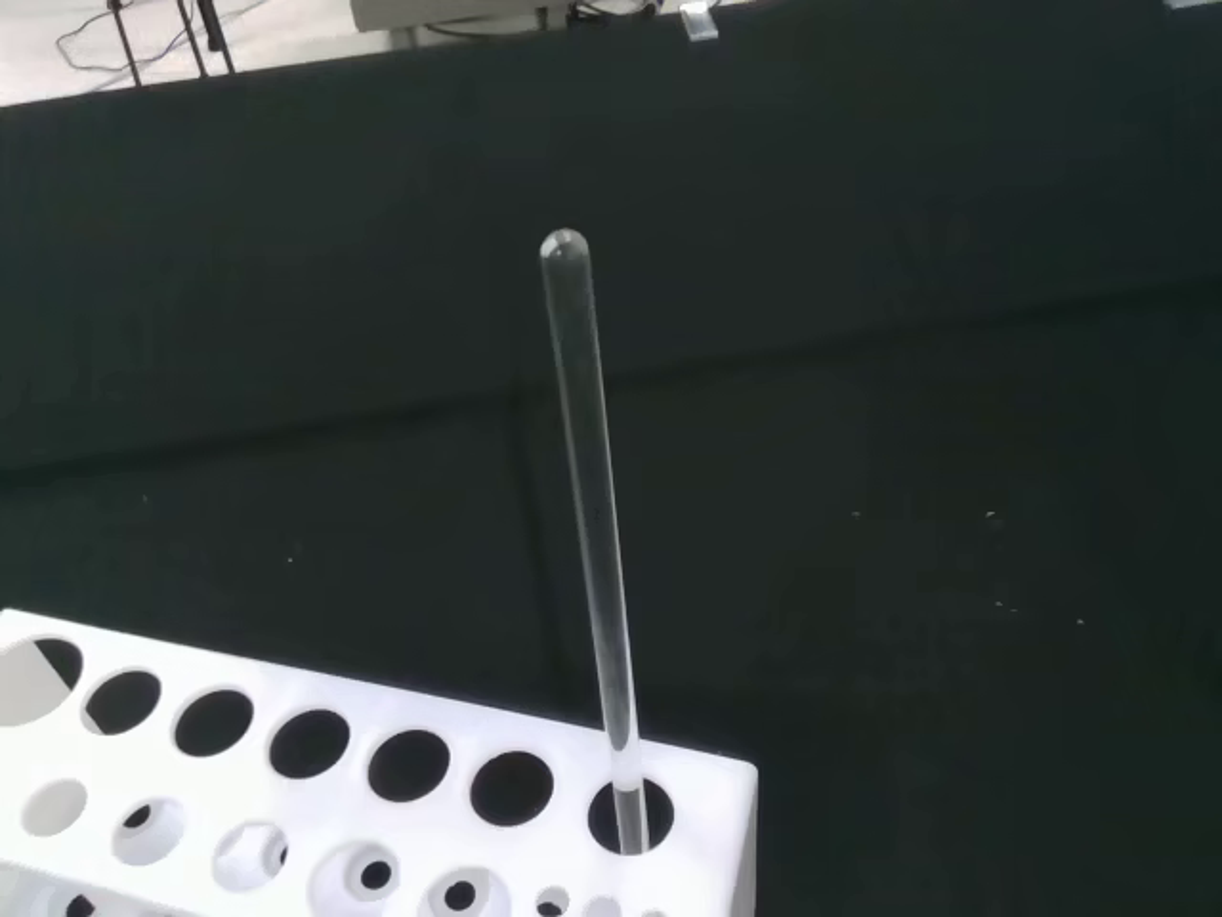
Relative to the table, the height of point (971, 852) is 0.0 cm.
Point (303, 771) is 7.4 cm above the table.
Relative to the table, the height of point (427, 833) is 8.8 cm.
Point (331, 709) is 8.7 cm above the table.
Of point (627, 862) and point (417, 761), point (627, 862) is higher.
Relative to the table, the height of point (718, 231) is 0.0 cm.
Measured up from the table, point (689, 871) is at 8.9 cm.
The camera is 35.8 cm above the table.
